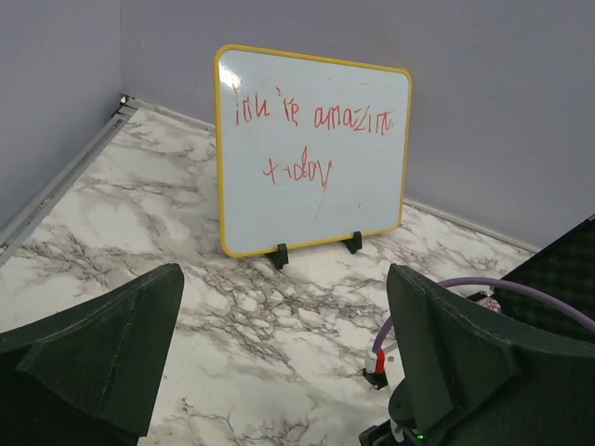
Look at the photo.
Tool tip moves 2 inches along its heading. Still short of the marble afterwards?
yes
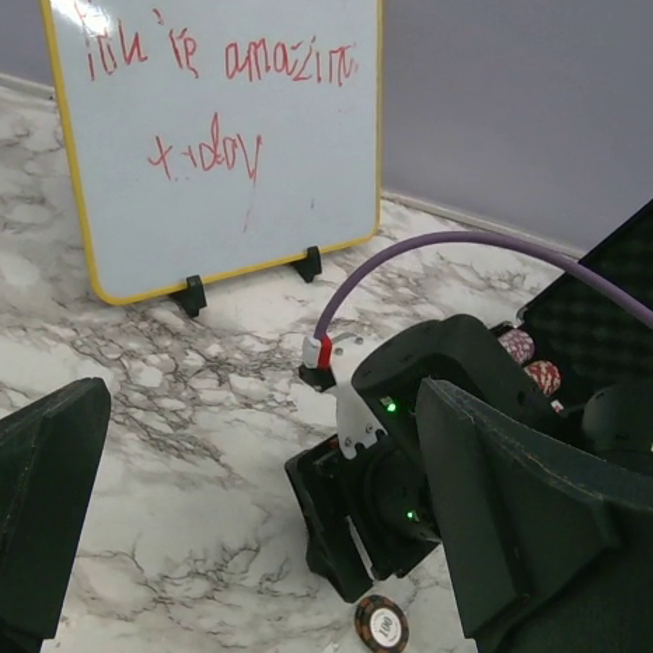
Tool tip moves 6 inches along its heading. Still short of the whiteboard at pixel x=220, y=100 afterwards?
yes
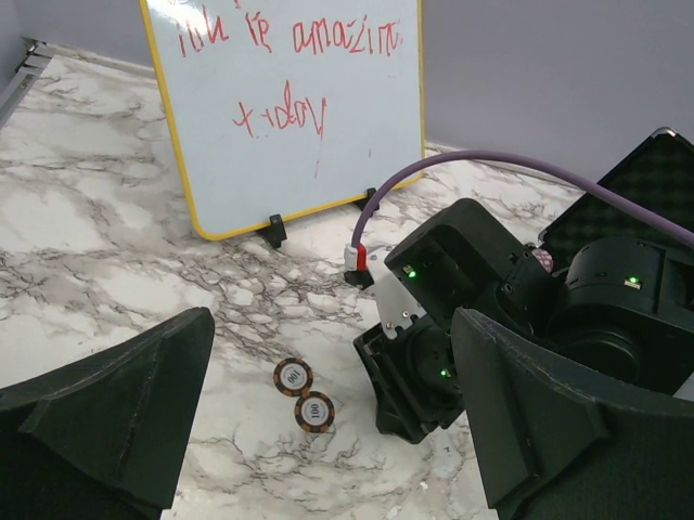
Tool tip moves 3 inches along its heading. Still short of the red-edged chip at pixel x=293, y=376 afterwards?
yes
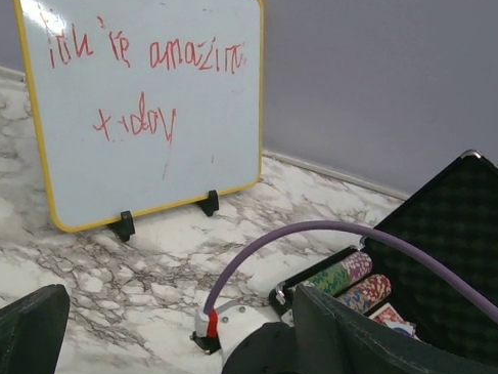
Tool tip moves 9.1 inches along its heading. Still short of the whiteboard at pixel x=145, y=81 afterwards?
yes
